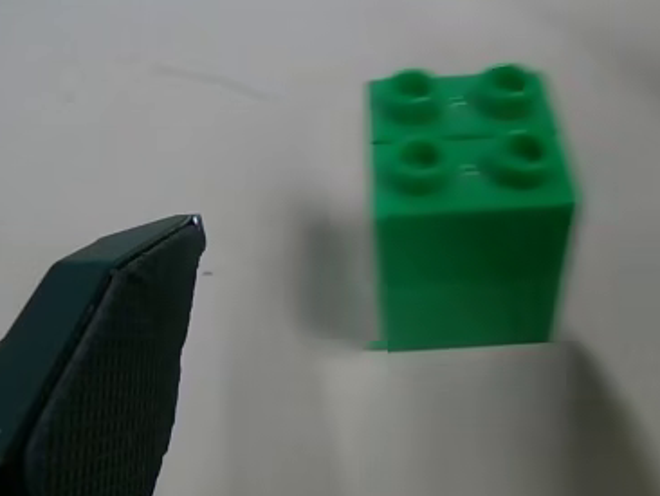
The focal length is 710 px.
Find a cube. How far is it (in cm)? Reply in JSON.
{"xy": [467, 208], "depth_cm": 10.0}
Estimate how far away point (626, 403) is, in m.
0.119
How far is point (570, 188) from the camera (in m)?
0.101
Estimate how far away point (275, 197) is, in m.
0.157
